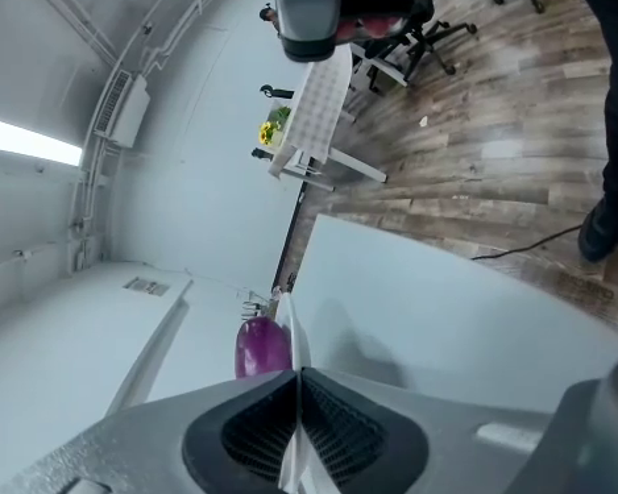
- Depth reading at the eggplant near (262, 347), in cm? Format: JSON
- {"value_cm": 12.7}
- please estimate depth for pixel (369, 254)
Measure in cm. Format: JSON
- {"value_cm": 16.0}
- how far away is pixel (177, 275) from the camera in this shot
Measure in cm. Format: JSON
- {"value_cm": 288.5}
